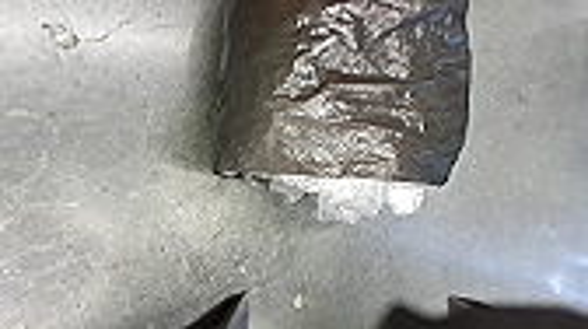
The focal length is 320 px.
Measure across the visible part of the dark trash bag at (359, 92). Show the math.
Real size ≈ 26.7 cm
Edge pixels: (222, 92), (467, 92)
Apparent size = 467 − 222 = 245 px
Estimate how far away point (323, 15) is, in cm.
28.8
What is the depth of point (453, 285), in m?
0.734
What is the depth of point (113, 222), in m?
0.343
